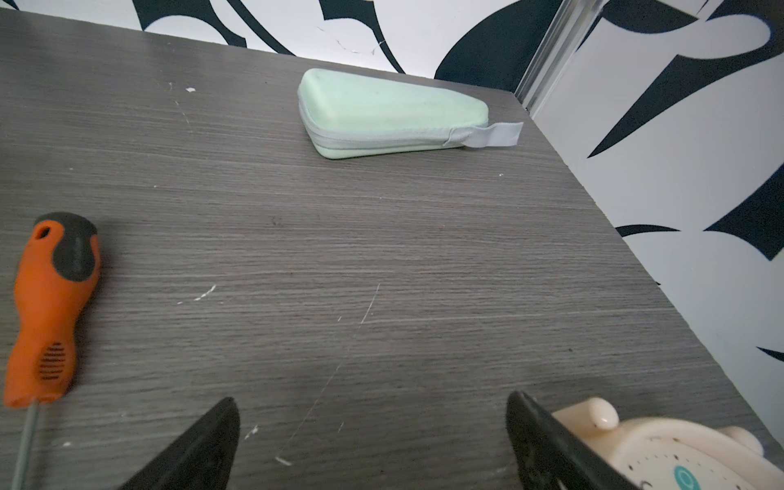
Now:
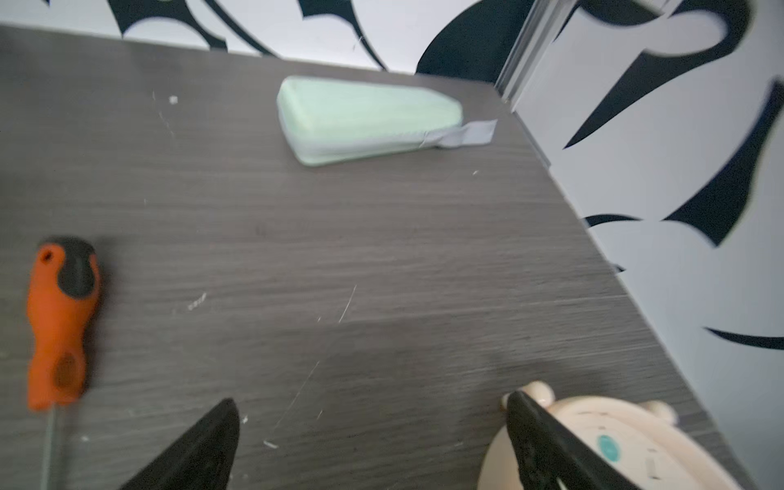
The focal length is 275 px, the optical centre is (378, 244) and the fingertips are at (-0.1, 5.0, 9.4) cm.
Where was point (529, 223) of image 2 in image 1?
[561, 227]
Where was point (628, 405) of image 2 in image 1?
[706, 431]
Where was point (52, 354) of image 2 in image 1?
[39, 342]
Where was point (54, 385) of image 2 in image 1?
[37, 378]
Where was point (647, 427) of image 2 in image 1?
[730, 457]
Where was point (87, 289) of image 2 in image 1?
[85, 271]
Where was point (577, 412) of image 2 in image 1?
[647, 436]
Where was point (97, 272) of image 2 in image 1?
[98, 254]
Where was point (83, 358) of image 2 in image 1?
[73, 349]
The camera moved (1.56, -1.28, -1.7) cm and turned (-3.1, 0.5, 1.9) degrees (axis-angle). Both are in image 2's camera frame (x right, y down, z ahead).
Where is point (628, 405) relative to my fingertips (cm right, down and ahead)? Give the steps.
Match in image 1: (706, 431)
Lens distortion: small
Corrected for the turn = (706, 431) rotated by (3.1, -0.5, -1.9) degrees = (695, 398)
Parallax in x = 695 − 628 = 67 px
Pixels from centre = 695 − 378 = 317 px
Depth = (focal length × move right − pixels from centre × move ahead) ÷ parallax = (275 × 1.56 − 317 × (-1.7)) ÷ 67 = (429 − (-538.9)) ÷ 67 = 967.9 ÷ 67 = 14.4 cm
Right of the camera ≈ 13.1 cm
Down from the camera ≈ 7.9 cm
Offset = (right, down, depth) − fingertips = (13.1, 7.9, 14.4) − (-0.1, 5.0, 9.4) = (13.2, 2.9, 5.0) cm
Between the fingers? no
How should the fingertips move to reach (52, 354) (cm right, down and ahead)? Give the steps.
Match in image 1: (39, 342)
Lens distortion: small, but non-square pixels can throw off triangulation
Depth by eye ≈ 12.7 cm
Right of the camera ≈ -15.1 cm
Down from the camera ≈ 4.7 cm
Offset = (right, down, depth) − fingertips = (-15.1, 4.7, 12.7) − (-0.1, 5.0, 9.4) = (-15.0, -0.3, 3.3) cm
Between the fingers? no
